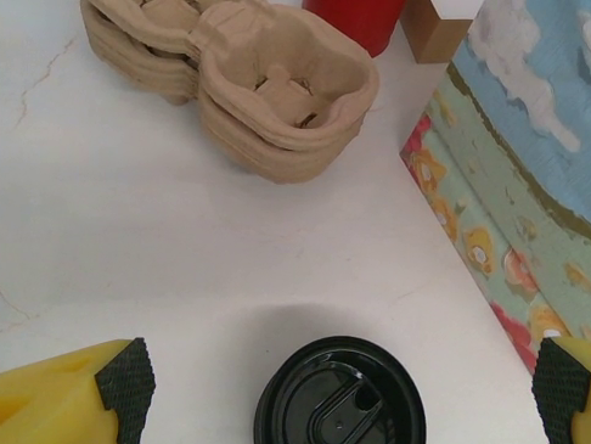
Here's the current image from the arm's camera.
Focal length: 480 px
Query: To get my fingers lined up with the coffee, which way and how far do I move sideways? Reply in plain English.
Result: From here, 2 mm to the right.
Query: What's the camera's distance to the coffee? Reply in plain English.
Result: Maybe 263 mm.
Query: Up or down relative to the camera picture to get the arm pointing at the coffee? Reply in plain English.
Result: Go down.
